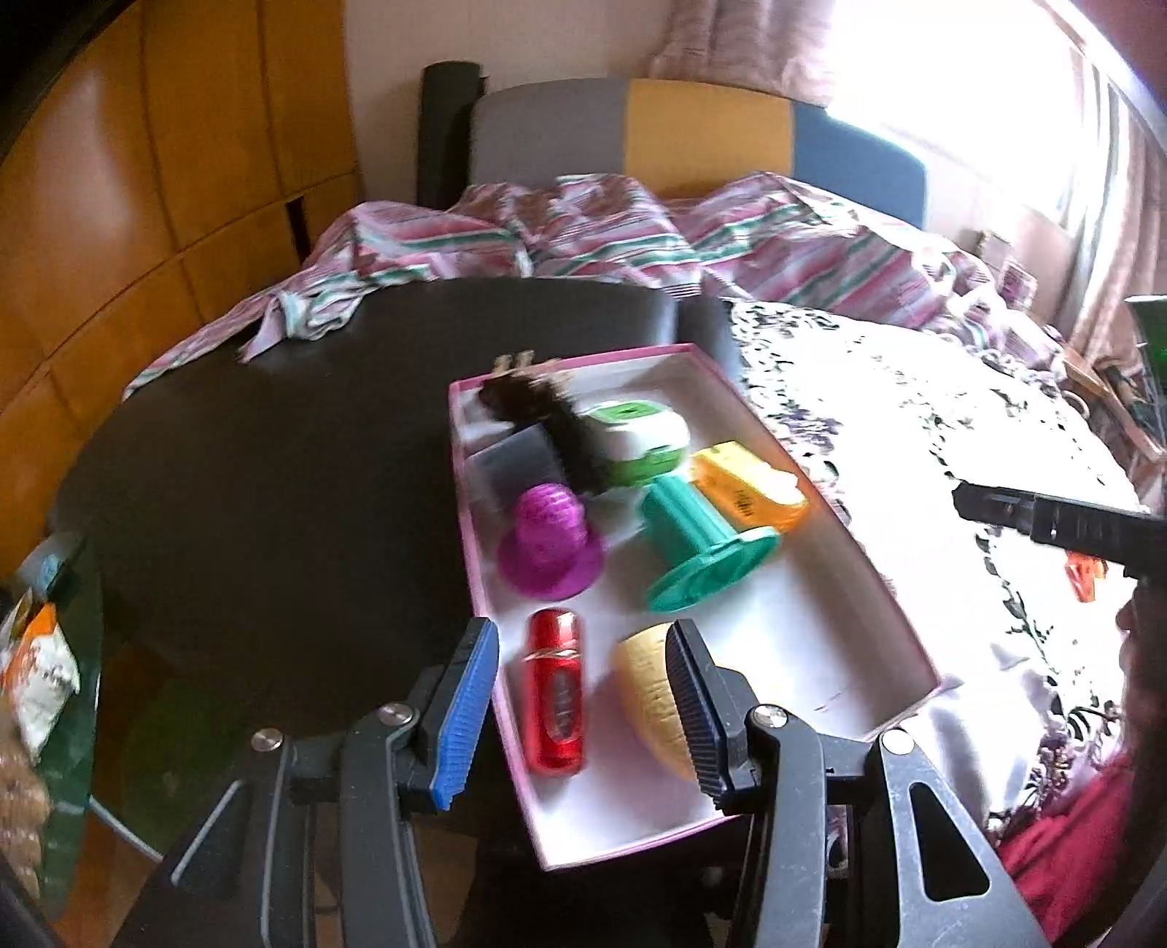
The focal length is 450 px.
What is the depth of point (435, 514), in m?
0.27
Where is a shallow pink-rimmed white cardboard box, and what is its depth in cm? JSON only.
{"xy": [820, 639], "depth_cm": 20.0}
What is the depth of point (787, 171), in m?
0.70
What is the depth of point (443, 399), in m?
0.35
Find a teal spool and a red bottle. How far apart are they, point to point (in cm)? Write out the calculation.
Teal spool: pixel (707, 554), depth ≈ 19.2 cm
Red bottle: pixel (553, 666), depth ≈ 17.5 cm
Offset across the image ≈ 8.0 cm
Depth offset = 19.2 - 17.5 = 1.7 cm
Total distance = √(offset across the image² + depth offset²) = √(8.0² + 1.7²) = 8.2 cm
